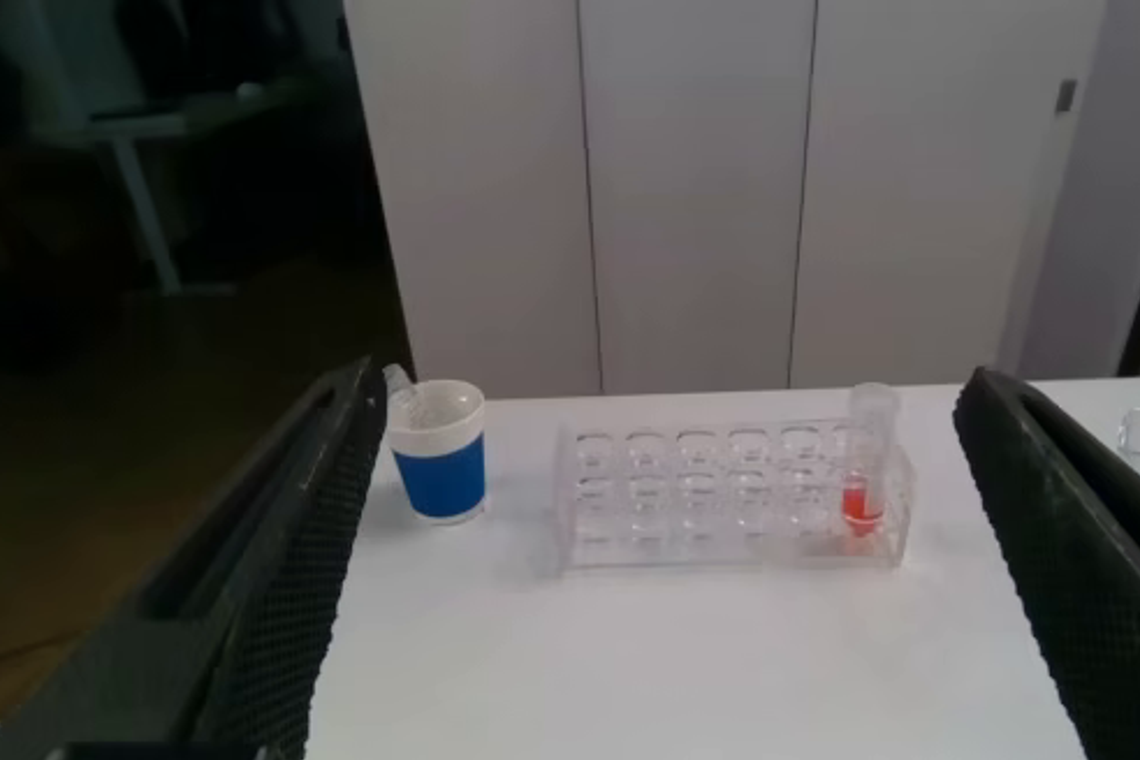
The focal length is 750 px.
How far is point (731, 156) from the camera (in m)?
1.361
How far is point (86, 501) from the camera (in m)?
2.010
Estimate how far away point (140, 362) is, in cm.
273.9
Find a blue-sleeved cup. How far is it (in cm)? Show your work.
Pixel: (436, 450)
Edges: (434, 380), (438, 522)
Span in the image = √((438 - 434)² + (522 - 380)²) = 142 px
Real span ≈ 10.9 cm
Distance = focal length · real span / span in the image = 750 · 10.9 / 142 = 57.6 cm
